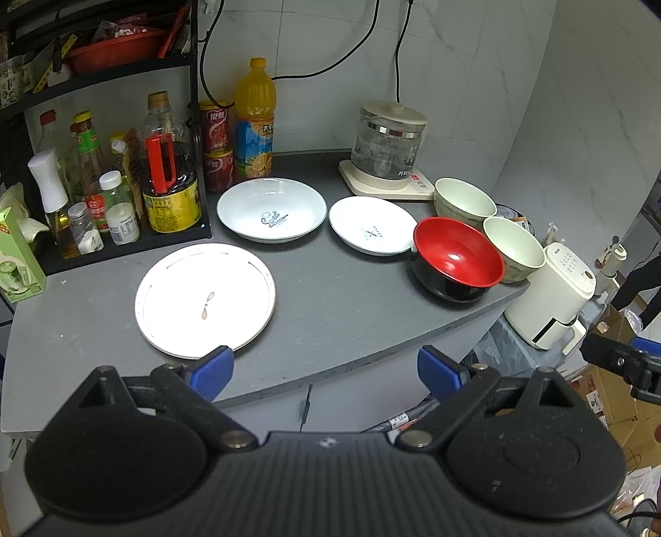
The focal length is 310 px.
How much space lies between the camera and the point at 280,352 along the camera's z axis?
1.242 ft

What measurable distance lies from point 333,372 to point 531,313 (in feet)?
2.077

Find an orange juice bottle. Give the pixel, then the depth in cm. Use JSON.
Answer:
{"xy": [254, 124], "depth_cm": 51.4}

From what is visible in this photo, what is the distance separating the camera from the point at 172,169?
41.8cm

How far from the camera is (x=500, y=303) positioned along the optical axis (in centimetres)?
52.3

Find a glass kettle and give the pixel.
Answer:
[388,145]

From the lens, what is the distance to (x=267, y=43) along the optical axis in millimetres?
477

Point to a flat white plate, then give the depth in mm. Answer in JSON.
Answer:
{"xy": [205, 300], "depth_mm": 411}

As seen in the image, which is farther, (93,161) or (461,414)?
(93,161)

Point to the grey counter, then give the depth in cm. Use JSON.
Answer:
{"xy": [331, 306], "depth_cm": 44.2}

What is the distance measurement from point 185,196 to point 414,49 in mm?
631

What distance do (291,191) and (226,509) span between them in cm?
59.5

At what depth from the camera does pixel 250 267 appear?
1.447 ft

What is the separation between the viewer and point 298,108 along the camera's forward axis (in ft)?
2.012

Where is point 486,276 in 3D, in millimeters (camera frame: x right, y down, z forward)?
(267, 5, 468)

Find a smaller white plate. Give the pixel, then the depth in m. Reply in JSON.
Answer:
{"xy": [372, 231], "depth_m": 0.572}

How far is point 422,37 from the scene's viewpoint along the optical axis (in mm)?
567

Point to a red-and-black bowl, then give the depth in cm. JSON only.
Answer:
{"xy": [457, 258], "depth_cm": 51.9}

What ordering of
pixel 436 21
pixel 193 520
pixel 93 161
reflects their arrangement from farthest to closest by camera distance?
pixel 436 21
pixel 93 161
pixel 193 520

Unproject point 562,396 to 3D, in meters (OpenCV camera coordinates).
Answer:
(0.073, 0.038, 0.069)

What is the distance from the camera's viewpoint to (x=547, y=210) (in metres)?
0.920

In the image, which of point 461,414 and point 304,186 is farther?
point 304,186

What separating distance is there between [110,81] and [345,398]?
0.738 metres
